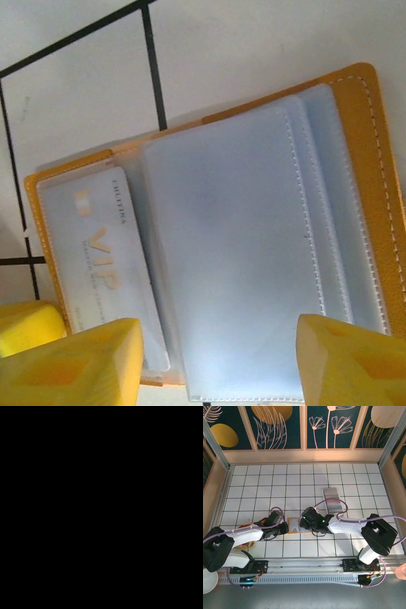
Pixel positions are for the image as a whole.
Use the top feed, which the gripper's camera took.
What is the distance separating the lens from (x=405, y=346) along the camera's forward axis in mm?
70

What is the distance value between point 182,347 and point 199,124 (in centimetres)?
8.5

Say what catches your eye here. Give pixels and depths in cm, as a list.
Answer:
- pale VIP card [98, 258]: 15.1 cm

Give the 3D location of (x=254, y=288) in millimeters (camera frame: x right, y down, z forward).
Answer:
(17, 29, 116)

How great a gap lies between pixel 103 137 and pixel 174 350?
0.095 metres

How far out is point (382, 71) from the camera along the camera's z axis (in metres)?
0.098

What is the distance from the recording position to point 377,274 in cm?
10.1

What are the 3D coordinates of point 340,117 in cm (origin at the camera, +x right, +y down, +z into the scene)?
(4.1, -2.5, 10.1)

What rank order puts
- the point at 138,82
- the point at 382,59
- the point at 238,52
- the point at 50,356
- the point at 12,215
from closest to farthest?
the point at 50,356, the point at 382,59, the point at 238,52, the point at 138,82, the point at 12,215

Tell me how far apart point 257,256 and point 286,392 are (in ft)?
0.155

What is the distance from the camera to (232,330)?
12.1cm

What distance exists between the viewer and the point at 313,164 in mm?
103

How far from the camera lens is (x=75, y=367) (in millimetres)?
71

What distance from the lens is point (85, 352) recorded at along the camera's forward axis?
7.2cm

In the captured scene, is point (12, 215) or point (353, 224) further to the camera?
point (12, 215)

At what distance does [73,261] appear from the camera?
15.9 cm

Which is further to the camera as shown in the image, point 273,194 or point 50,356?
point 273,194

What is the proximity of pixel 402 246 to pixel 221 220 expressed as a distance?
5.6cm
